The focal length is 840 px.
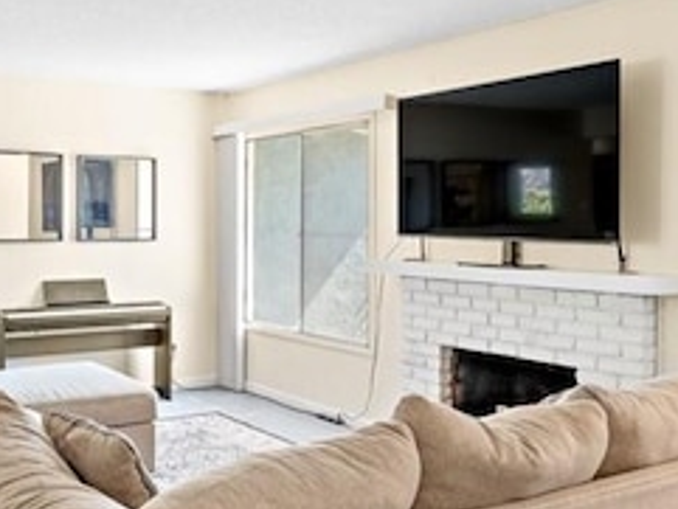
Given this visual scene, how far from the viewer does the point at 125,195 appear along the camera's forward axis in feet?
19.2

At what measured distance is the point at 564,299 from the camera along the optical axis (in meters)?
4.19

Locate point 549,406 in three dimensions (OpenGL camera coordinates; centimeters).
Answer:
(50, -37, -221)

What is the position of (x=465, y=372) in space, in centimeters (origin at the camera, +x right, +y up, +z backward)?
(65, -64, -484)

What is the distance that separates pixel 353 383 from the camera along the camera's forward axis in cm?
538

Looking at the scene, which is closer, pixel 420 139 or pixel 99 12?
pixel 99 12

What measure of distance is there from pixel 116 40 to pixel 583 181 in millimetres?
2472

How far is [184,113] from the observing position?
20.3ft

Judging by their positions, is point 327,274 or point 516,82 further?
point 327,274

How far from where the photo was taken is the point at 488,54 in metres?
4.56

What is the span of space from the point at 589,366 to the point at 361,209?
183 centimetres

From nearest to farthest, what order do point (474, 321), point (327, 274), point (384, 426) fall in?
point (384, 426) → point (474, 321) → point (327, 274)

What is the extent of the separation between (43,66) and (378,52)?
2.07 meters

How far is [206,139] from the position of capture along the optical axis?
249 inches

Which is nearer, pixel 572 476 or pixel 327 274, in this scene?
pixel 572 476

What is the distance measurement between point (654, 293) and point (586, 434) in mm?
1877

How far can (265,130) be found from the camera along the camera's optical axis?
235 inches

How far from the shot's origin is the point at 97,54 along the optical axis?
4.80 m

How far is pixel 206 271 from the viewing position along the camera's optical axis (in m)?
6.34

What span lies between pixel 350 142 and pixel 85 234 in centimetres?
192

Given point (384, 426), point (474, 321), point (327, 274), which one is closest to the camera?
point (384, 426)

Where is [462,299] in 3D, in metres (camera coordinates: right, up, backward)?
(0.62, -0.23, -4.64)

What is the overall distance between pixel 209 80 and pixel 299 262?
1422 mm
